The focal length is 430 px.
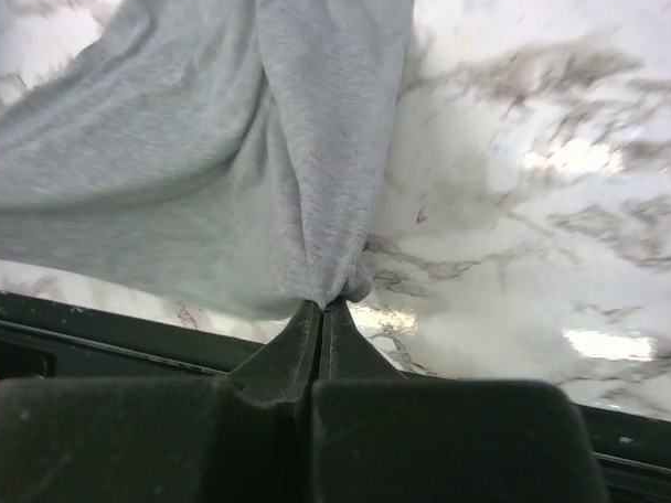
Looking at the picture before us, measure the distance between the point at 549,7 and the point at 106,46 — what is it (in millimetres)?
329

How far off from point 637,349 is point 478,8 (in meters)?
0.233

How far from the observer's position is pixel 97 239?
0.349m

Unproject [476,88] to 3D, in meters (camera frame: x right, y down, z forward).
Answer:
(0.091, -0.105, 0.276)

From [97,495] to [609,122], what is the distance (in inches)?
11.85

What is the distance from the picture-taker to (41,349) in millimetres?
425

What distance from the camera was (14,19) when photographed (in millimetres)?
407

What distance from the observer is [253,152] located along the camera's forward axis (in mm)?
310

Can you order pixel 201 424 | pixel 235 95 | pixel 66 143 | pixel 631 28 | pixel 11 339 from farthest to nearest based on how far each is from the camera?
pixel 11 339 > pixel 66 143 > pixel 235 95 > pixel 631 28 > pixel 201 424

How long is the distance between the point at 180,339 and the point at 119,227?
10.5 centimetres

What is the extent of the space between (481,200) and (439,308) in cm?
7.7

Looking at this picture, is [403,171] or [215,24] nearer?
[403,171]

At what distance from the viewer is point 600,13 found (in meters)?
0.250

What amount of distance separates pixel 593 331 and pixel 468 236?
0.313ft

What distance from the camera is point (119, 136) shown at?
335 mm

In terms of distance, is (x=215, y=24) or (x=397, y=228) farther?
(x=215, y=24)

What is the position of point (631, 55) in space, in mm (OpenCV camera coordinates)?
(173, -114, 246)

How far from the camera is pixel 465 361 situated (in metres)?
0.290

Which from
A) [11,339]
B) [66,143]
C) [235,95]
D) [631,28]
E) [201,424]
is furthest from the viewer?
[11,339]

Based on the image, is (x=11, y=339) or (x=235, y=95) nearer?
(x=235, y=95)

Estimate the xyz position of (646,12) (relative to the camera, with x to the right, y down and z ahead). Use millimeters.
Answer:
(179, -137, 243)

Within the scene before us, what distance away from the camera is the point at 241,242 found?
32.7cm

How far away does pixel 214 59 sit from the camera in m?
0.327
